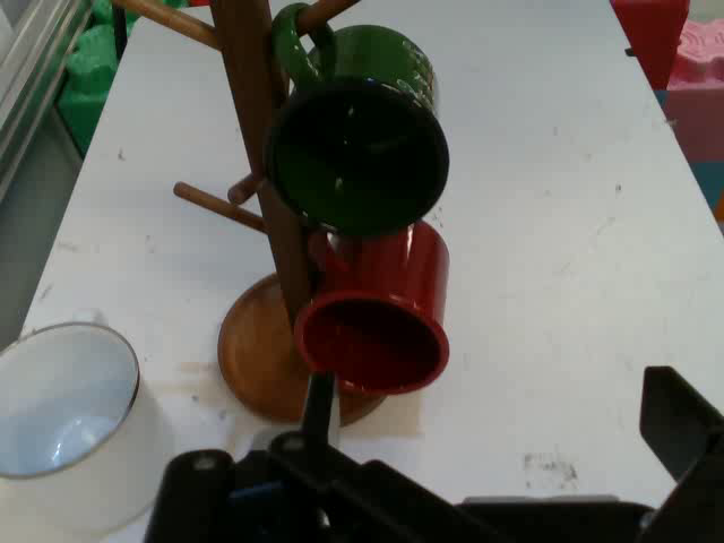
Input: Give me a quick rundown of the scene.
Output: A wooden mug tree stands on a white table with a green mug and a red mug hanging from it. A white mug with a dark rim sits on the table at the lower left. Black gripper parts show along the bottom, and colourful blocky items are in the background on both sides.
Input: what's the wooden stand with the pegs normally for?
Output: Hanging mugs on
Input: What distance is there between the spot at (284, 161) and the white mug at (68, 420)? Reply in plain English.
Output: The 3D distance between the spot at (284, 161) and the white mug at (68, 420) comes to 26.7 centimeters.
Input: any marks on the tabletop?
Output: Yes, dark scuffs and small specks
Input: Work out how far the white mug at (68, 420) is from the camera's viewpoint. Reply in plain English.
Output: The camera is separated from the white mug at (68, 420) by 48.4 centimeters.
